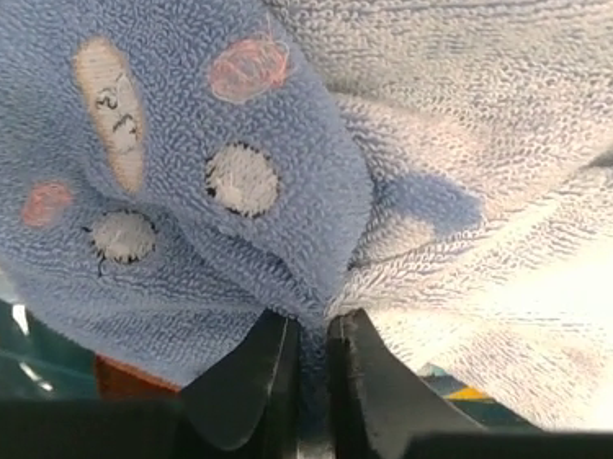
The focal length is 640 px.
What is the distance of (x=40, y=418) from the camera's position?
0.113 ft

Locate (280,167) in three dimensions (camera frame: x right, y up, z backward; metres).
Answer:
(-0.004, 0.011, -0.110)

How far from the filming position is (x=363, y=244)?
124mm

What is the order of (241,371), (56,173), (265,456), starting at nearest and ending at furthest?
(265,456) → (241,371) → (56,173)

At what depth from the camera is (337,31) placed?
0.108 meters

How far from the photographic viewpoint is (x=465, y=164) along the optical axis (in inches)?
4.68

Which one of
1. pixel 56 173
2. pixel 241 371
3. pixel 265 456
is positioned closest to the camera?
pixel 265 456

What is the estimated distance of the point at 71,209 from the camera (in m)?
0.124

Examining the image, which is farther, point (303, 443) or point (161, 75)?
point (303, 443)

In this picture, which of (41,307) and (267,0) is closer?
(267,0)

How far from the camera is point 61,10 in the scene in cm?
10.6

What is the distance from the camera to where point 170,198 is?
0.381 feet

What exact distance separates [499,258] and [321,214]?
43 mm

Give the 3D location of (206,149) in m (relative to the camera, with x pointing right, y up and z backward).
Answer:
(-0.017, 0.014, -0.111)

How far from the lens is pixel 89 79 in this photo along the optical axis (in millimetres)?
111

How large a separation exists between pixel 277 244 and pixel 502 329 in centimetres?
6.0

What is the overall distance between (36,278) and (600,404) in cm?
13.1

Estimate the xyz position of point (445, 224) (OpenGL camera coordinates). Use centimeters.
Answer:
(2.6, 0.1, -12.1)

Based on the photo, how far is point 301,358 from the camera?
12.4 cm

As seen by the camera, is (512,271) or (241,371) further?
(512,271)

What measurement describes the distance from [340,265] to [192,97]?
4.0cm

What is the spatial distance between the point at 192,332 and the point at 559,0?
3.77 inches

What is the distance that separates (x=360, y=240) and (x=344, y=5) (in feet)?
0.141
